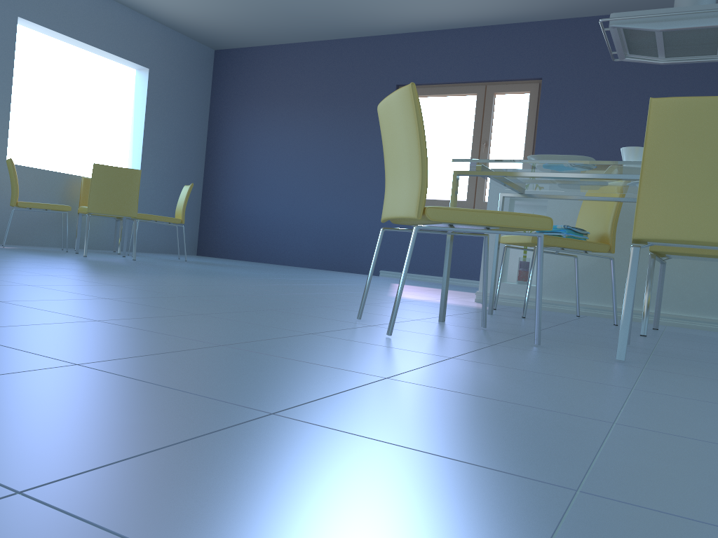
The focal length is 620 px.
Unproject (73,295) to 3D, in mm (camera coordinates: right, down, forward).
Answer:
(-918, 85, 2003)

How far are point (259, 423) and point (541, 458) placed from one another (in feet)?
1.13

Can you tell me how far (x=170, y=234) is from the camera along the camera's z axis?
282 inches

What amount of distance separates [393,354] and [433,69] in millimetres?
5290

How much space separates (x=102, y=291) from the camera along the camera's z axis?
2223 millimetres

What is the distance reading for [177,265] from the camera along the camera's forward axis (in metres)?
4.70

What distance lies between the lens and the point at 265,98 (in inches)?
282

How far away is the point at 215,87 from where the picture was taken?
295 inches

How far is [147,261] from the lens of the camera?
480cm

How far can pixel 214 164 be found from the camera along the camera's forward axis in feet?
24.6

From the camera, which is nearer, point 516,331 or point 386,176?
point 386,176

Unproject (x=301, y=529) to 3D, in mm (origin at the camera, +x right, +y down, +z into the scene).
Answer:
(-46, 208, 495)

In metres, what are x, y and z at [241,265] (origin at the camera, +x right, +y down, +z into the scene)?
(-1.08, -0.03, 5.74)

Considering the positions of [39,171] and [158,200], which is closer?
[39,171]

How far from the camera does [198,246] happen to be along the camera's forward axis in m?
7.58

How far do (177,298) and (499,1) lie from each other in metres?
4.37

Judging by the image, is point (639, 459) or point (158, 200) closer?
point (639, 459)

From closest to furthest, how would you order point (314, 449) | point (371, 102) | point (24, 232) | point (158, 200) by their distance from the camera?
point (314, 449)
point (24, 232)
point (371, 102)
point (158, 200)

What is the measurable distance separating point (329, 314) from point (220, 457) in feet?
4.95

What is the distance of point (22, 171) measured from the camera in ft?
18.2

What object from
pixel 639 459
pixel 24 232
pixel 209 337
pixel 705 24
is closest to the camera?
pixel 639 459

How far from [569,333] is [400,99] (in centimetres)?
112

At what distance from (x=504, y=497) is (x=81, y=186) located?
6.10 m
